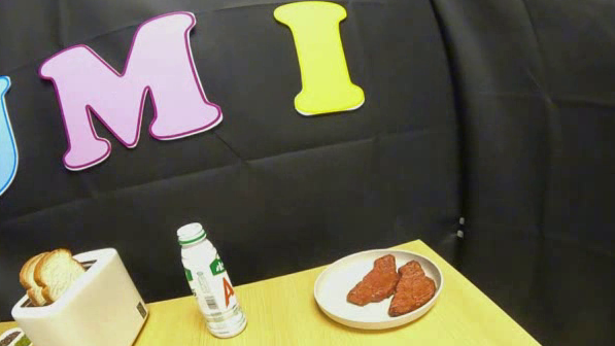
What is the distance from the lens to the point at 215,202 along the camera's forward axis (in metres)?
0.663

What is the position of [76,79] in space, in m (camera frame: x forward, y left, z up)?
(0.549, 0.470, 0.249)

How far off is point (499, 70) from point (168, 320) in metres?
0.956

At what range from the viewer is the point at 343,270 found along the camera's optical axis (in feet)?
1.838

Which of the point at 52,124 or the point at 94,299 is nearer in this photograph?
the point at 94,299

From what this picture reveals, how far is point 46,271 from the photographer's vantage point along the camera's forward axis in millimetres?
339

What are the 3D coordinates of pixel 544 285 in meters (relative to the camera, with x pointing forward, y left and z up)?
(0.630, -0.613, -0.282)

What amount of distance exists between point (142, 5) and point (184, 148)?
0.393 meters

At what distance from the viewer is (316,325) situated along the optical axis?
43.7 centimetres

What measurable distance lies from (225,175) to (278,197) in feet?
0.412

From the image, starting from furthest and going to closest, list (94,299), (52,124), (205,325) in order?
(52,124) → (205,325) → (94,299)

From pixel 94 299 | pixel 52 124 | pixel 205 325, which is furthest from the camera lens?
pixel 52 124

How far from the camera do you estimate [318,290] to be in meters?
0.497

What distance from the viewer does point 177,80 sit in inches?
24.20

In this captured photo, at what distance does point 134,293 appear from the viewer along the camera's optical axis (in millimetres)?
495

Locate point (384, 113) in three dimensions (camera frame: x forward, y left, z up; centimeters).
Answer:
(75.4, -18.2, 16.1)

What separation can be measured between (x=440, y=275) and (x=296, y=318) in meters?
0.238

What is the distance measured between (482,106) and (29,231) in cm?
113.1

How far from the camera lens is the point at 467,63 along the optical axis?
2.436ft

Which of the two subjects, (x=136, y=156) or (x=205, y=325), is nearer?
(x=205, y=325)

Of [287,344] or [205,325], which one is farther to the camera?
[205,325]

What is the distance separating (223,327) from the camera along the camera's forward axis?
0.434 metres

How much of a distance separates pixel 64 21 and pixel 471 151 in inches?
41.07
